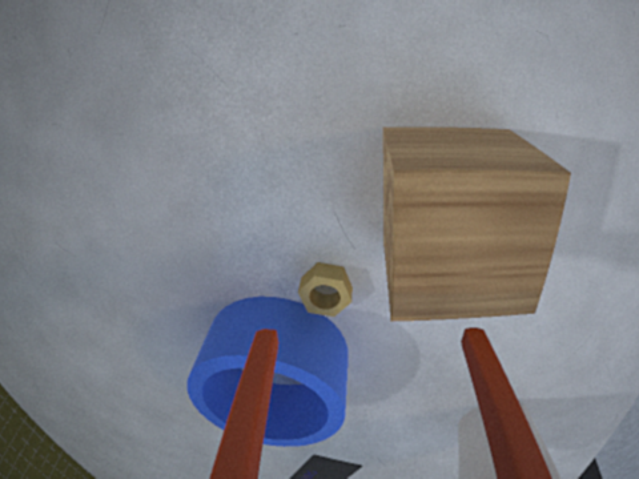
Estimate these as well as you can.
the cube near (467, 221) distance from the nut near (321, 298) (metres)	0.112
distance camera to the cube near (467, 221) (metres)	0.113
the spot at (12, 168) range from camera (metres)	0.190
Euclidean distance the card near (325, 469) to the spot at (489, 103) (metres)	0.358
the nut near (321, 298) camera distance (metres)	0.207
